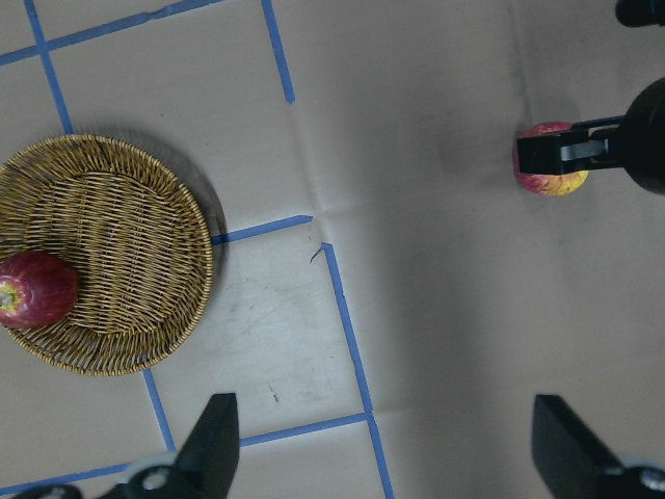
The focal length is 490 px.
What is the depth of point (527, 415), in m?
0.547
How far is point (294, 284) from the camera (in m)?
0.525
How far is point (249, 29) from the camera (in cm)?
47.5
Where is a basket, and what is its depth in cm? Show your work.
Location: (90, 200)
Endpoints: (106, 137), (106, 374)
Size in pixels = 374 - 137 = 237 px
Physical size ≈ 24.7 cm
Depth = focal length · physical size / size in pixels = 490 · 24.7 / 237 = 51.1 cm
